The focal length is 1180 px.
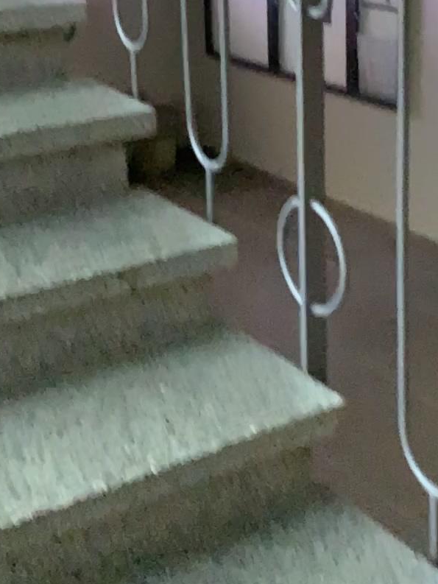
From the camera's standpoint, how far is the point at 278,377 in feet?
6.00

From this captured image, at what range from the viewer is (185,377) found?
1846 mm

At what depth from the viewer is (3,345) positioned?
5.77 ft

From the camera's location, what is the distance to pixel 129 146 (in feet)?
7.24

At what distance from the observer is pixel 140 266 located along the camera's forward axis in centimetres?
183

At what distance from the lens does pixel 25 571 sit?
1.55m

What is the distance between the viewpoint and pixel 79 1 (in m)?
2.24

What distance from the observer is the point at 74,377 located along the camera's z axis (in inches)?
72.4
